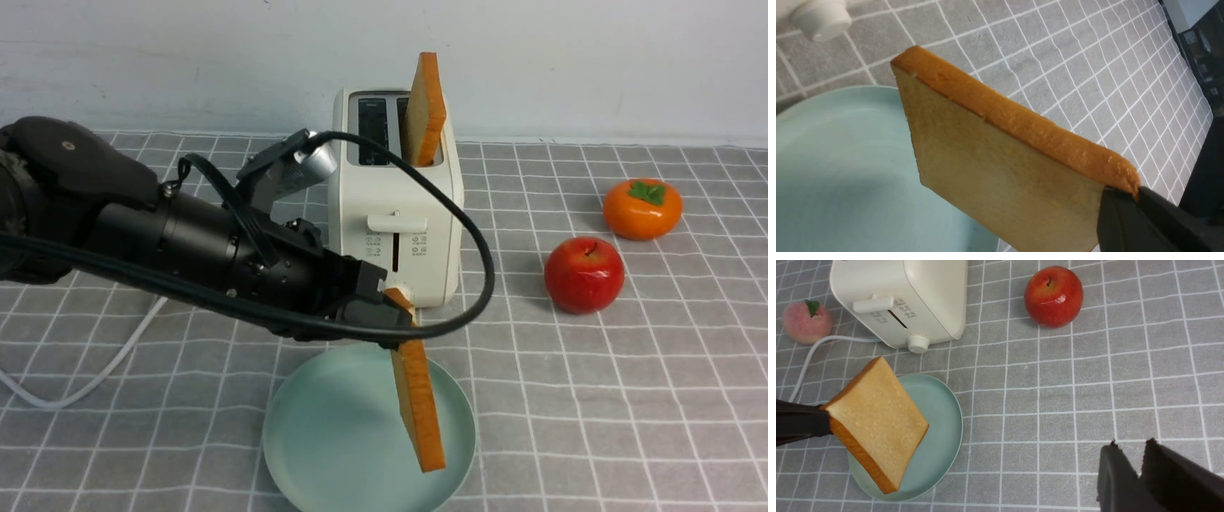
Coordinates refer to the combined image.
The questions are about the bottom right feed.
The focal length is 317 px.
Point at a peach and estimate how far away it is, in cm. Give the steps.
Pixel: (806, 324)
Edge pixels: (802, 300), (812, 343)
Size in pixels = √((812 − 802)² + (343 − 300)²) = 44 px
Actual size ≈ 7.5 cm
Depth = focal length × actual size ÷ size in pixels = 317 × 7.5 ÷ 44 = 54.0 cm
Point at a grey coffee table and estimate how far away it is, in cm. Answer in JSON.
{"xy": [1091, 400], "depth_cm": 41.1}
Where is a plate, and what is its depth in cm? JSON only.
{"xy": [940, 424], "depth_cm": 46.3}
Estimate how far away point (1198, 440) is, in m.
0.36
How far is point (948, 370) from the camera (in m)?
0.50
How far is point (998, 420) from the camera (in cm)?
44.1
